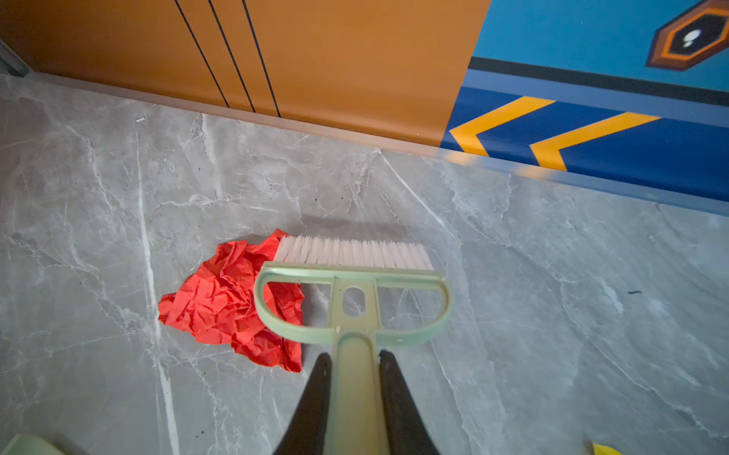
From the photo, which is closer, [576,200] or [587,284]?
[587,284]

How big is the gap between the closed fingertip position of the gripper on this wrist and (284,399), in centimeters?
11.3

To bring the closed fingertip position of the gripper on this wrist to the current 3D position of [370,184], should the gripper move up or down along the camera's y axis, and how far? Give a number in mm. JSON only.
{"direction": "up", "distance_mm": 83}

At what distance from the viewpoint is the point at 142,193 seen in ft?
0.826

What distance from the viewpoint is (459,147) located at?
29.3 centimetres

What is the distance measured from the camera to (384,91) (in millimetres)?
264

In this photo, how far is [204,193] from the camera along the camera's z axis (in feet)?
0.822

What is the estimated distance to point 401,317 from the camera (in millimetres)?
196

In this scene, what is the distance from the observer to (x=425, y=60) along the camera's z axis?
22.8cm

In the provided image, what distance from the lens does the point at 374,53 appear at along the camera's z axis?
0.234 m

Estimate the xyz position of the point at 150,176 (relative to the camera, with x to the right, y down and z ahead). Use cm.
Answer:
(-20.9, -4.1, 26.1)

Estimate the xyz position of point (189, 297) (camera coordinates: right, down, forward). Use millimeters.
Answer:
(-115, 51, 177)

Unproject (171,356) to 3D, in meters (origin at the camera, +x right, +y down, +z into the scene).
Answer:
(-0.135, 0.094, 0.187)

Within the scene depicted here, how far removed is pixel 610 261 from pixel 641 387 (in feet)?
0.283

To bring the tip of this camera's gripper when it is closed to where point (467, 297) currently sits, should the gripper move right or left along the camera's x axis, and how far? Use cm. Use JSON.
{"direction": "right", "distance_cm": 8.9}

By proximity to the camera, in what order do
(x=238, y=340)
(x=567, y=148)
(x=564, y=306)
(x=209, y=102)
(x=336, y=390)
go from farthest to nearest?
1. (x=209, y=102)
2. (x=567, y=148)
3. (x=564, y=306)
4. (x=238, y=340)
5. (x=336, y=390)

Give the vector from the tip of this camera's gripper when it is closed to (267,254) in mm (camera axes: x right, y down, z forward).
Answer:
(-65, -26, 98)

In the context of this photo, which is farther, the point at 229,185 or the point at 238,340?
the point at 229,185

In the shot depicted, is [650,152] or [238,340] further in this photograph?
[650,152]

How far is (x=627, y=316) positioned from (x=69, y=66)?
0.673 meters

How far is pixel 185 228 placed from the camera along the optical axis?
23.4 centimetres

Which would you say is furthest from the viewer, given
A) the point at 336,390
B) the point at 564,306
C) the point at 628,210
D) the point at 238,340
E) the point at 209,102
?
the point at 209,102

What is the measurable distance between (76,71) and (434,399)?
0.566m

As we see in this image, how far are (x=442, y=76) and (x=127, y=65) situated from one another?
382 millimetres

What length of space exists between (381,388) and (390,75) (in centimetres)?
25.0

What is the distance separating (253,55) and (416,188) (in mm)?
213

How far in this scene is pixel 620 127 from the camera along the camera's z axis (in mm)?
230
